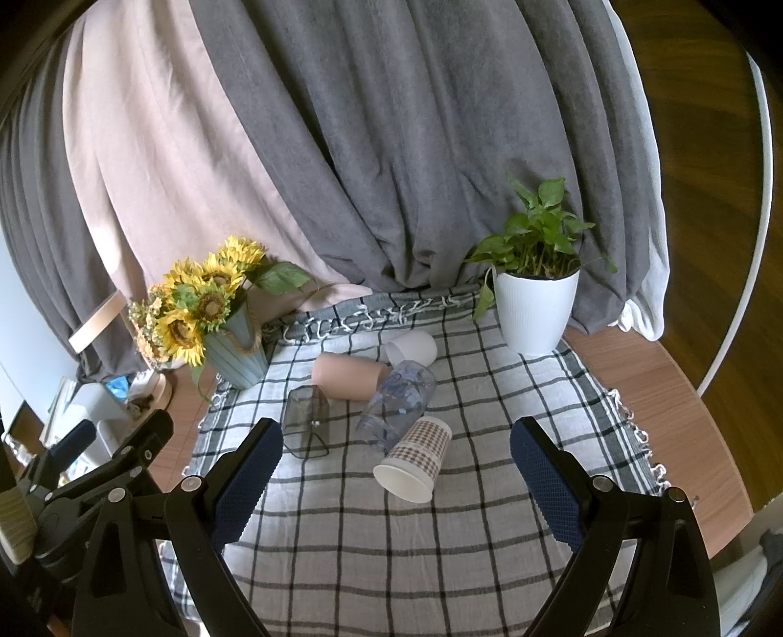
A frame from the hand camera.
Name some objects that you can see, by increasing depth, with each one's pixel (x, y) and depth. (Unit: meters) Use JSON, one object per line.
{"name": "plaid tablecloth", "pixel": [325, 550], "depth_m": 0.292}
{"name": "checkered paper cup", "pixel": [410, 471], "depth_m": 0.295}
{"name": "white potted plant", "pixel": [532, 276], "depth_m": 0.377}
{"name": "sunflower bouquet vase", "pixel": [199, 313], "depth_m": 0.381}
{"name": "clear glass cup", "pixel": [403, 397], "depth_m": 0.384}
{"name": "pink cup", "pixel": [339, 377], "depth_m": 0.447}
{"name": "white cup", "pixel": [418, 346], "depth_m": 0.463}

